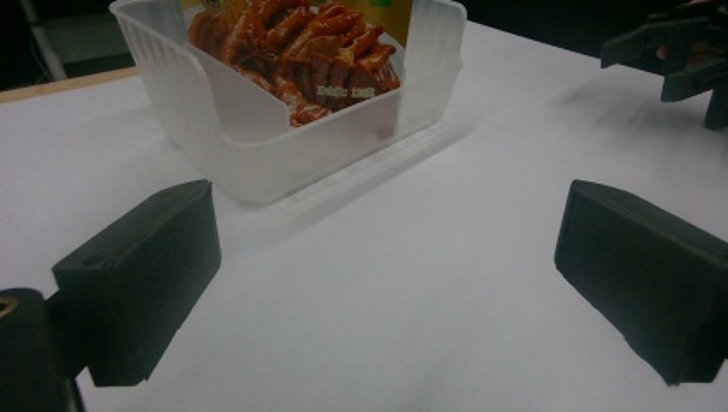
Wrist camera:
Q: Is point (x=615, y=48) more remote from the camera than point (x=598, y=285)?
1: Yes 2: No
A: 1
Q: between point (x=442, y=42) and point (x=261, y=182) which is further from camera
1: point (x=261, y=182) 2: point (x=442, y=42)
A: 2
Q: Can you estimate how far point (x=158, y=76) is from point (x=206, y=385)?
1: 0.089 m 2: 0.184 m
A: 2
